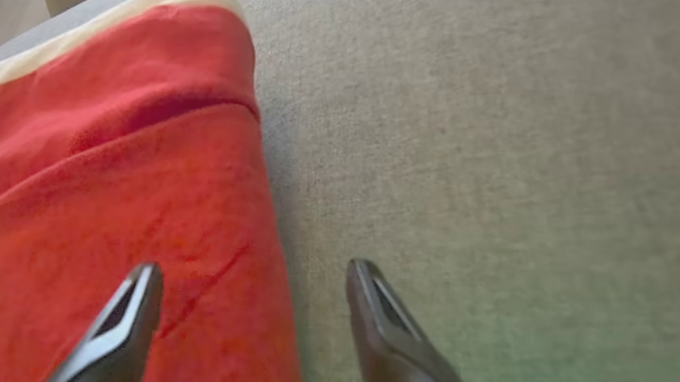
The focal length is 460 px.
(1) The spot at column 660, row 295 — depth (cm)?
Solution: about 10.9 cm
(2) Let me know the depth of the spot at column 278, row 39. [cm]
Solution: about 19.2 cm
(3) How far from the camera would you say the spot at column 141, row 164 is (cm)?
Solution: about 11.5 cm
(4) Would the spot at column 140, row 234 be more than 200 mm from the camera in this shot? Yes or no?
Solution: no
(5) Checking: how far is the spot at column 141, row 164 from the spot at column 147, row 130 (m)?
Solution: about 0.009 m
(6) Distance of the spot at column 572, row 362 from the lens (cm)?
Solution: about 10.7 cm
